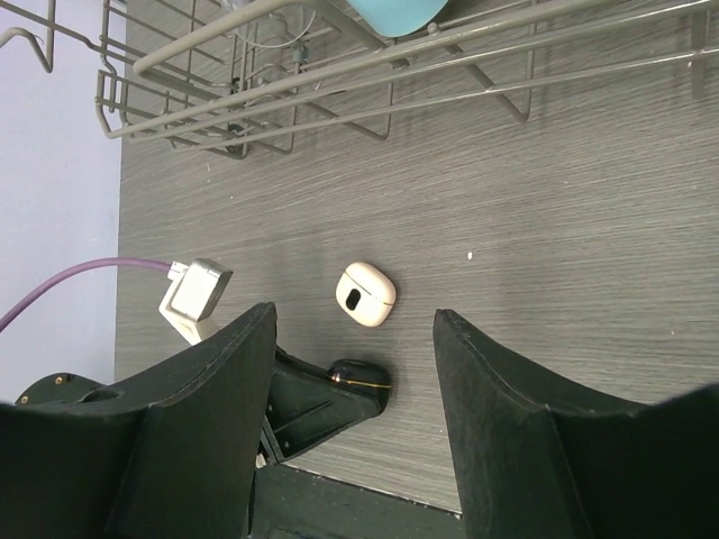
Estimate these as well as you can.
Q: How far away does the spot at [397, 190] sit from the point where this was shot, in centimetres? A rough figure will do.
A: It's 37 centimetres away.
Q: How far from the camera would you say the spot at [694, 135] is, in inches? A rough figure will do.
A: Its depth is about 10 inches.
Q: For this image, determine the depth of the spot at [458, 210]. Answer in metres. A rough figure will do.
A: About 0.33 metres.
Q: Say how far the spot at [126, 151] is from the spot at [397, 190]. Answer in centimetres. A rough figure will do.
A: Around 52 centimetres.
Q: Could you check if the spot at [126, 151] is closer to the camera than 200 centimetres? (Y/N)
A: Y.
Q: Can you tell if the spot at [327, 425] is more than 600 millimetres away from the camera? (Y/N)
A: N.
